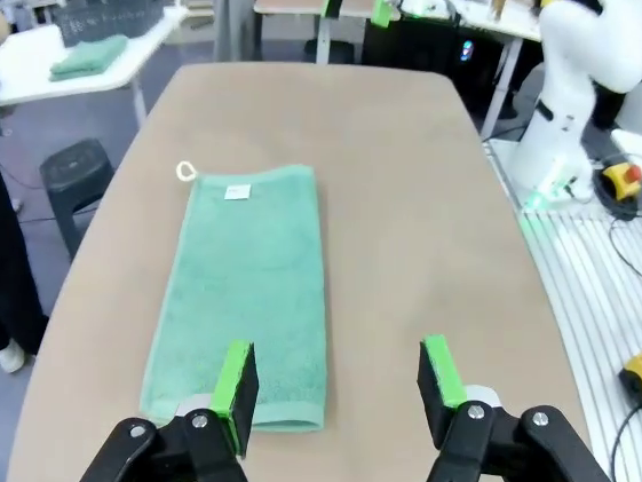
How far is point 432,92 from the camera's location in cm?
79.8

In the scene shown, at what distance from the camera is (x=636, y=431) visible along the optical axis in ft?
1.52

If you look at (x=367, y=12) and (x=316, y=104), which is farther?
(x=367, y=12)

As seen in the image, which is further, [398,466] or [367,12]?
[367,12]

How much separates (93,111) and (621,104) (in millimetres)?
3906

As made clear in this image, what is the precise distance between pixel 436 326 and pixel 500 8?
1703mm

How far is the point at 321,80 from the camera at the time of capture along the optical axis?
800mm

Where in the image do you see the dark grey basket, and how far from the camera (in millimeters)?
(108, 8), 934 millimeters

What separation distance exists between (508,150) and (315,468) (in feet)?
2.68

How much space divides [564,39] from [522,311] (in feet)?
1.75

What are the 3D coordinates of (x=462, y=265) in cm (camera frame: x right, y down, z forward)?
(17.6, 3.0, 49.4)

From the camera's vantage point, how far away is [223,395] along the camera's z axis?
111 mm

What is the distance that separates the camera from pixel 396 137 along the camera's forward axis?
0.67 meters

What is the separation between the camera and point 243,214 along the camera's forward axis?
531mm

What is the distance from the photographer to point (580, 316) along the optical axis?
2.009 feet

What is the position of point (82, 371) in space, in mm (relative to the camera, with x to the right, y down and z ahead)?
(-250, 135, 370)

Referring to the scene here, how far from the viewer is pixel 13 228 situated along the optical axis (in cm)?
86.5

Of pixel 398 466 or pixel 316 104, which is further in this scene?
pixel 316 104
